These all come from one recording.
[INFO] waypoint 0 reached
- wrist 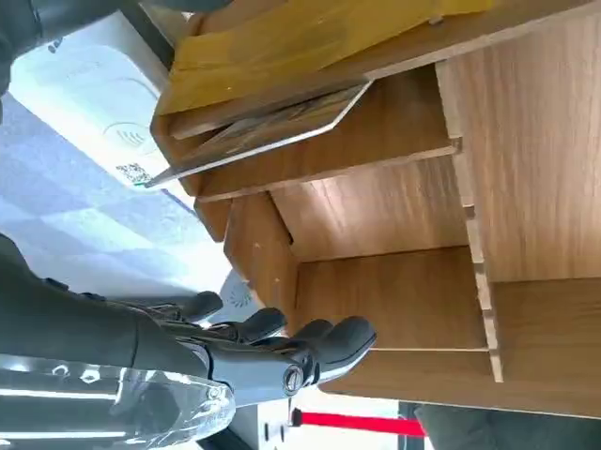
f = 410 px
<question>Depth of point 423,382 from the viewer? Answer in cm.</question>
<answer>21.2</answer>
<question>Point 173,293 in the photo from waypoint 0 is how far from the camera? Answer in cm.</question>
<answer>325.6</answer>
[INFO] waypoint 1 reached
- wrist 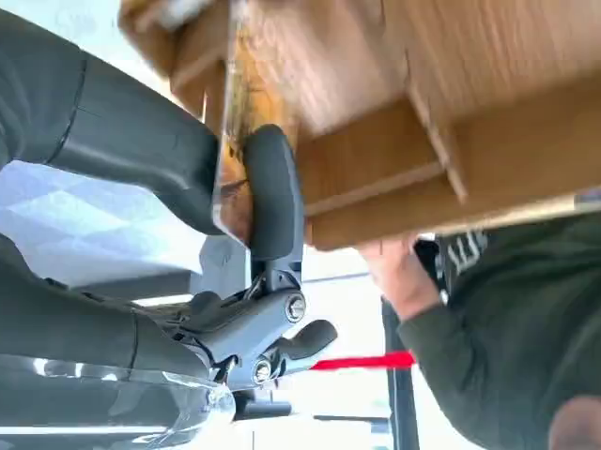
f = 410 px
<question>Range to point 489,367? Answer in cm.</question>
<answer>74.3</answer>
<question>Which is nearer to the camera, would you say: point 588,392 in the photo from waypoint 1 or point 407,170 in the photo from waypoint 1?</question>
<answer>point 407,170 in the photo from waypoint 1</answer>
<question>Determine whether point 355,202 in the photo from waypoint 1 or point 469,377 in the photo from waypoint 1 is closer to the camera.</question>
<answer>point 355,202 in the photo from waypoint 1</answer>
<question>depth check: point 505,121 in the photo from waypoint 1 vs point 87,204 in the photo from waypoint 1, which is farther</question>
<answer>point 87,204 in the photo from waypoint 1</answer>
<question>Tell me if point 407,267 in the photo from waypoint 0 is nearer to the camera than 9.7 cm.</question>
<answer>no</answer>
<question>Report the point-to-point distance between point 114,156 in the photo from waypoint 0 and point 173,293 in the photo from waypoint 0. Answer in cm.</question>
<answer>322.4</answer>
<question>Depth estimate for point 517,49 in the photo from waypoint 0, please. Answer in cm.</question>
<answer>14.3</answer>
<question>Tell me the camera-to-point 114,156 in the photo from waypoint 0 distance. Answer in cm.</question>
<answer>23.1</answer>
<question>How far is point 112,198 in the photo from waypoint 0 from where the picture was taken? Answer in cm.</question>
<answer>195.3</answer>
